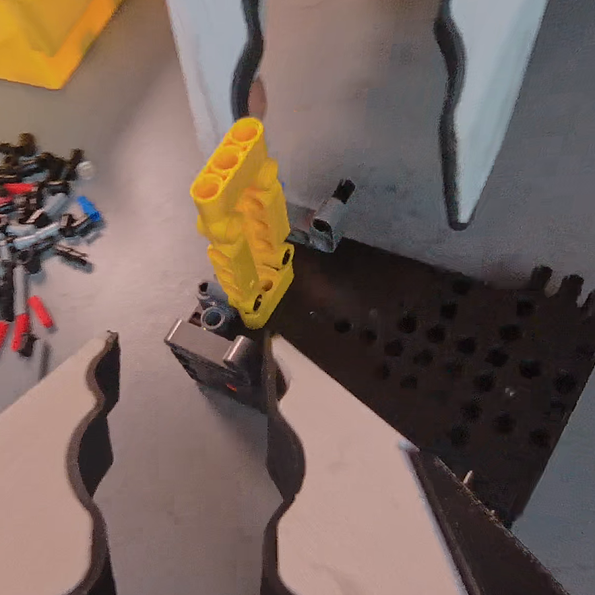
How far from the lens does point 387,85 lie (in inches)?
9.60

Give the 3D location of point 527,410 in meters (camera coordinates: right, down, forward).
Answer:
(0.056, 0.030, 0.145)

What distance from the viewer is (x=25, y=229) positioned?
0.227 m

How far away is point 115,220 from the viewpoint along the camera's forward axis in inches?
9.08

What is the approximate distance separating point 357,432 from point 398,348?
0.200ft

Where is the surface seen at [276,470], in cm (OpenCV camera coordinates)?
(-0.5, 3.6, 11.0)

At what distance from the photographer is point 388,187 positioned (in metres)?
0.218

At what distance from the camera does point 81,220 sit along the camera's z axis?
22.4 cm

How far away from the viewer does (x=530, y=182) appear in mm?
210

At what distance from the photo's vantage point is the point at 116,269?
21.7 centimetres

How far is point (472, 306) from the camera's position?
0.527 feet

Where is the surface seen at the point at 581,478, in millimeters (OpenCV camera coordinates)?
(75, 51, 157)

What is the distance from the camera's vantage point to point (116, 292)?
0.211 metres
